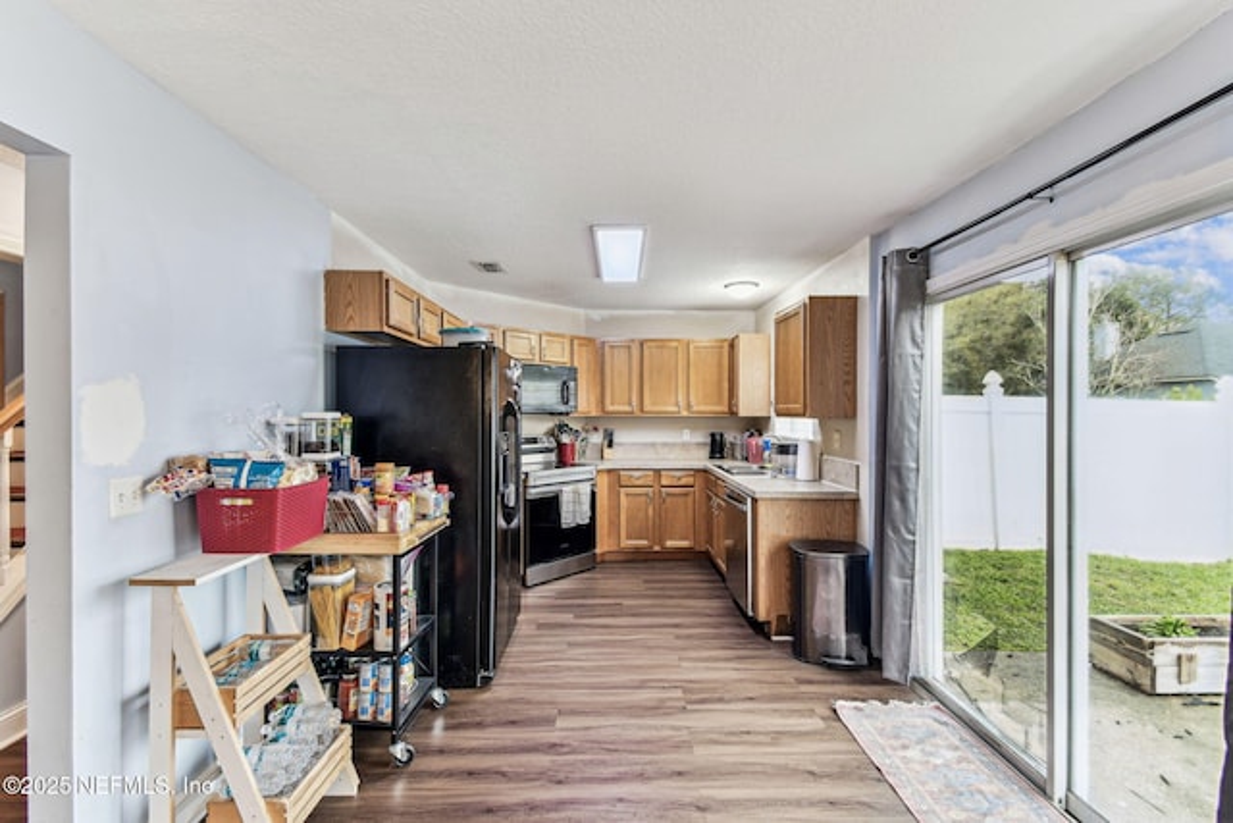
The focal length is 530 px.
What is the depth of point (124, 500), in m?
1.571
